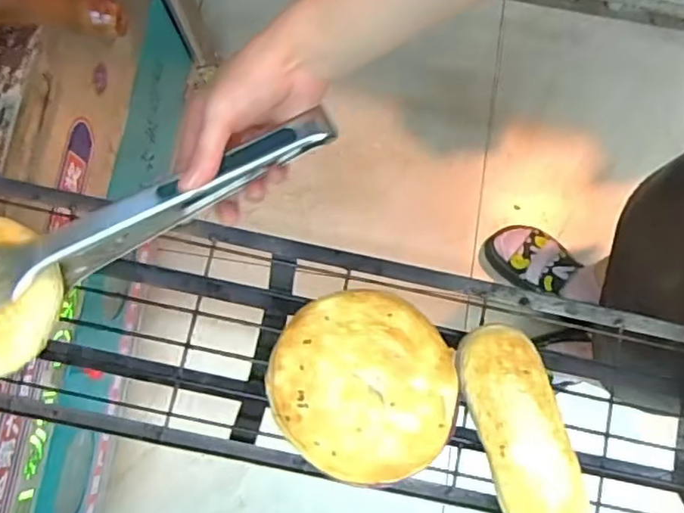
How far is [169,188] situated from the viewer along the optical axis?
0.398 metres

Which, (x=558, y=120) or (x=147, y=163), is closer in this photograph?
(x=147, y=163)

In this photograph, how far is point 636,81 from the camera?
1169 millimetres

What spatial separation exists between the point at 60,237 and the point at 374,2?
0.249 metres

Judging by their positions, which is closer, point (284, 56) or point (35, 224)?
point (284, 56)

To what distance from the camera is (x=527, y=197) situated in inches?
44.99

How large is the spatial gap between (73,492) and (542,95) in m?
1.047

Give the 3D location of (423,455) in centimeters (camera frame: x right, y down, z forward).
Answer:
(5.0, 12.1, 36.7)

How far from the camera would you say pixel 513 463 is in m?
0.398

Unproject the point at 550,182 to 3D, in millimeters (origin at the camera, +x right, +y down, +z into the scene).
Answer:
(400, -141, 1147)

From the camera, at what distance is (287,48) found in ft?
1.222

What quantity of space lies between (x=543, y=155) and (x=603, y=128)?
126mm

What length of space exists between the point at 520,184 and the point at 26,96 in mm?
867

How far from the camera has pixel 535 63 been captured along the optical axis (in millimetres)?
1178

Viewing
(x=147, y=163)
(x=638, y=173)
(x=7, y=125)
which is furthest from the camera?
(x=638, y=173)

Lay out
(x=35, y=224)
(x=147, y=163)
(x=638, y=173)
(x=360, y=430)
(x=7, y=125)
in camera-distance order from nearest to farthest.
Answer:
(x=360, y=430) → (x=35, y=224) → (x=7, y=125) → (x=147, y=163) → (x=638, y=173)

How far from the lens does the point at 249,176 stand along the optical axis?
0.414 metres

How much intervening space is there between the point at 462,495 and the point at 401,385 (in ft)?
0.401

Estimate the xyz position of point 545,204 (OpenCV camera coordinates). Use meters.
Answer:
(0.388, -0.098, 1.136)

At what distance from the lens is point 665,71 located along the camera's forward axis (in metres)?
1.172

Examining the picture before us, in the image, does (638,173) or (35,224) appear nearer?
(35,224)

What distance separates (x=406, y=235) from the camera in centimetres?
112.9

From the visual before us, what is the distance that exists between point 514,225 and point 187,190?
843 mm
